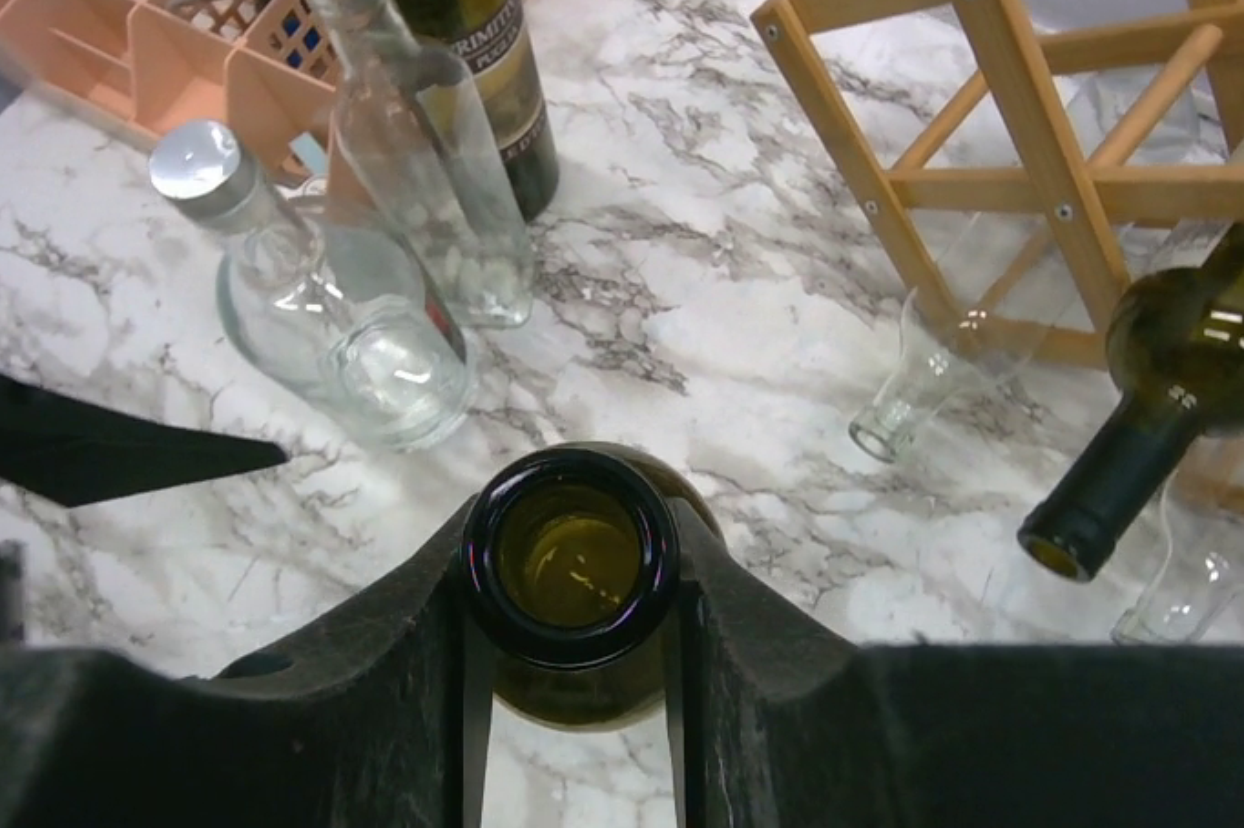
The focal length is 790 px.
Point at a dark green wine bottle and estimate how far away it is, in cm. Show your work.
Location: (568, 551)
Opposite edges: (464, 541), (666, 614)
Size in pixels = sqrt((666 - 464)**2 + (614 - 541)**2) = 215 px
Actual size ~ 3.1 cm
Distance = focal length * actual size / size in pixels = 790 * 3.1 / 215 = 11.4 cm
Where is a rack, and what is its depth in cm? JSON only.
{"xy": [1213, 41], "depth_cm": 33.6}
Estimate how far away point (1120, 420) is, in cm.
29.6
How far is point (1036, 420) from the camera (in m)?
0.455
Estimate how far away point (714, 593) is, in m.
0.096
